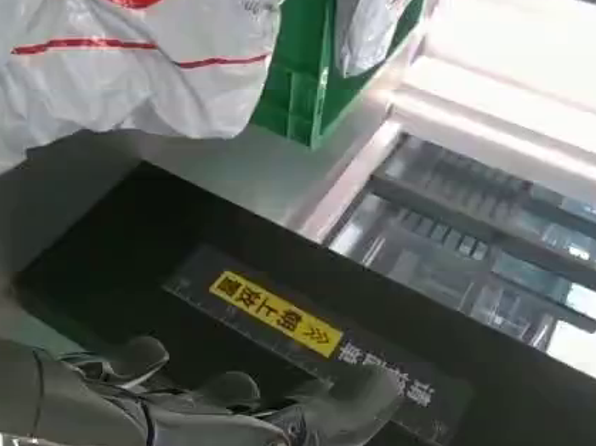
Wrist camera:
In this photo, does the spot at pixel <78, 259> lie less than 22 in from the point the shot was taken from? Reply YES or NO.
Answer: YES
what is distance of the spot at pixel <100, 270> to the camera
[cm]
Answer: 41.2 cm
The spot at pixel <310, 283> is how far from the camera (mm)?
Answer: 415 mm
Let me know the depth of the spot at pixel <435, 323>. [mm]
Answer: 398 mm
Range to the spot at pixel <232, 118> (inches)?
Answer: 14.7 in
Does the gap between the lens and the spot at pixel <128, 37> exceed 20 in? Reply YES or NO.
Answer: NO
